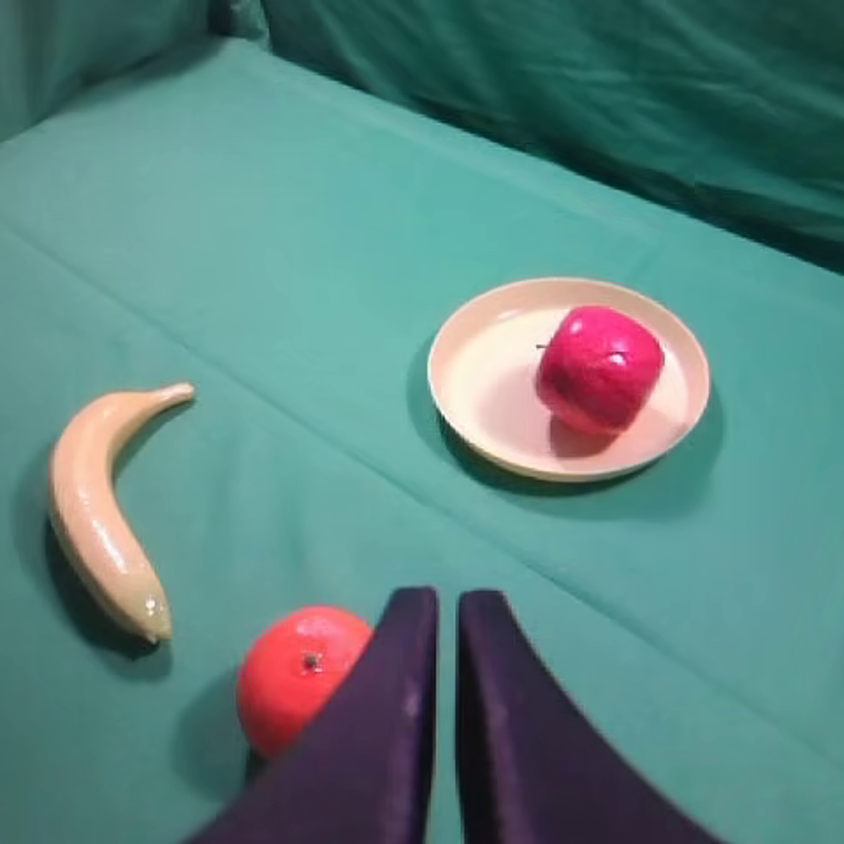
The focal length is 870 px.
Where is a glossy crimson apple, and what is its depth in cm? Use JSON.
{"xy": [600, 368], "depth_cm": 50.2}
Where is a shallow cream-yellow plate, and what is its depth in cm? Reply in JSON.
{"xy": [486, 377], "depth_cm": 59.4}
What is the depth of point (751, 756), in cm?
42.0
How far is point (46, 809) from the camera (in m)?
0.416
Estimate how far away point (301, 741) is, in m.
0.081
